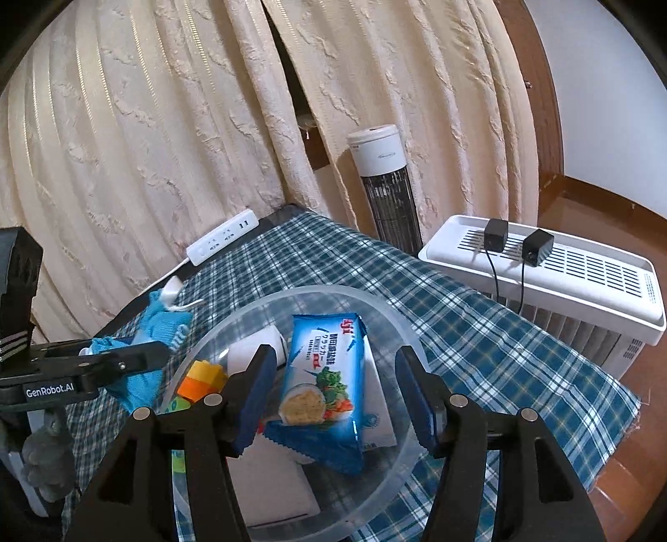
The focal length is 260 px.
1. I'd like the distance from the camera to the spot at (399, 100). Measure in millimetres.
483 millimetres, roughly.
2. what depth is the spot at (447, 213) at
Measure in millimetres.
796 millimetres or so.
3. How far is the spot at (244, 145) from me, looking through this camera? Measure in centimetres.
That's 49.9 centimetres.
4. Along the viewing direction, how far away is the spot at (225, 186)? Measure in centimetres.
About 51.0 centimetres from the camera.
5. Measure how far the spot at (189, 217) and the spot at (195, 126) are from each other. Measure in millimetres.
Close to 212 millimetres.
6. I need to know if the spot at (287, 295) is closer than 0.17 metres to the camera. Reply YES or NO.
NO.
